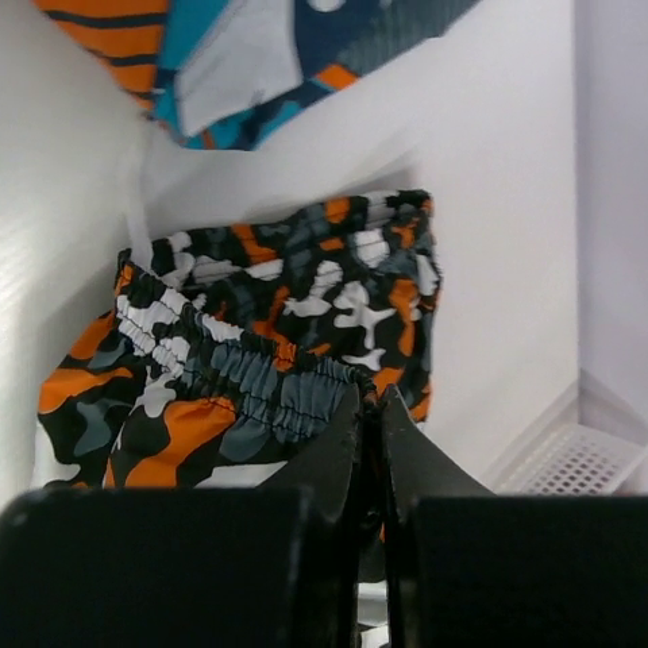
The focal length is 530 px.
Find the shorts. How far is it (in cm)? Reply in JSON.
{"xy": [228, 350], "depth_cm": 19.8}
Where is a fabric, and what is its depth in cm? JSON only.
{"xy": [222, 70], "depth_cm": 17.3}
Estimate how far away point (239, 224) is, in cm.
25.9
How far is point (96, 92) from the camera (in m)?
0.198
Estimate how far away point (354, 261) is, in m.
0.285
